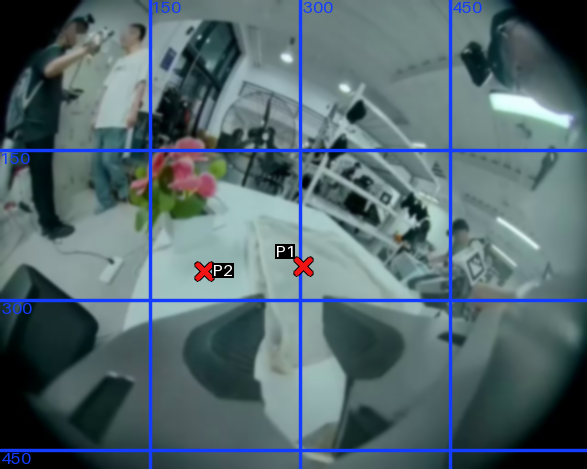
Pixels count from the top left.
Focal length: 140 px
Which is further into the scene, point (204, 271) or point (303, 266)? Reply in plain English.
Between point (204, 271) and point (303, 266), the more distant from the lens is point (303, 266).
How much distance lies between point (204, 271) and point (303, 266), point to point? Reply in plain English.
Straight-line distance, point (204, 271) to point (303, 266): 18.9 centimetres.
